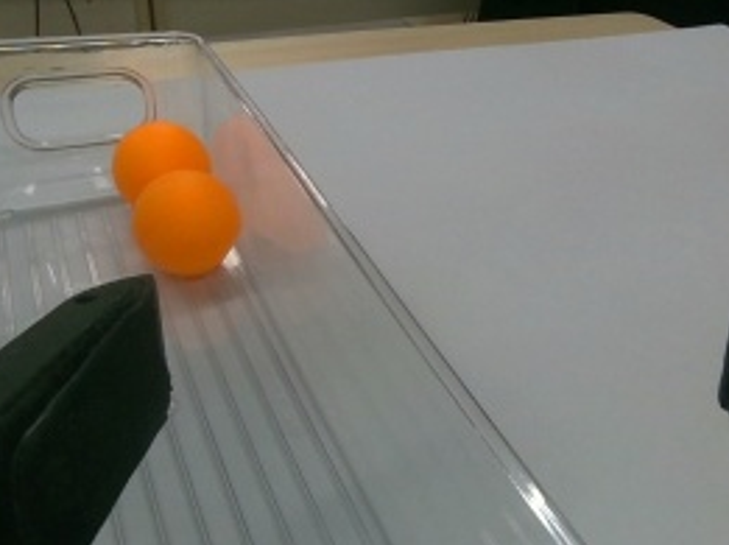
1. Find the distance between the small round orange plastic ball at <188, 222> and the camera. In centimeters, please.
Maybe 22.0 cm.
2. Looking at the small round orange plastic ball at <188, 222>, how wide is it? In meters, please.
Somewhere near 0.037 m.
